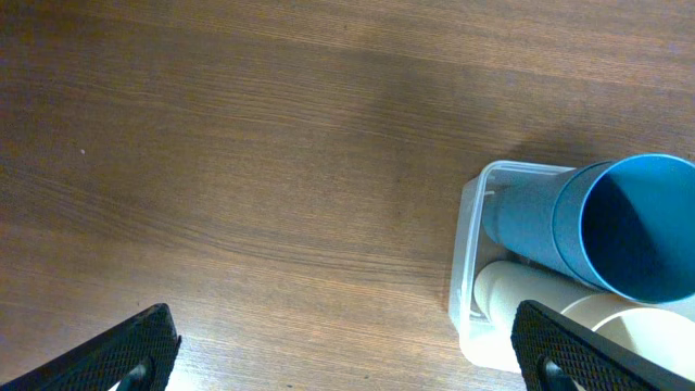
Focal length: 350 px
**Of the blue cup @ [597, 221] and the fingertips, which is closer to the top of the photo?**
The blue cup @ [597, 221]

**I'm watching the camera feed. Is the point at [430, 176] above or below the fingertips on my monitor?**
Above

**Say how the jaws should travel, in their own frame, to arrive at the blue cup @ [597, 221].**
Right: 213 mm, down: 78 mm and forward: 188 mm

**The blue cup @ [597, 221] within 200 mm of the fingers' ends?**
No

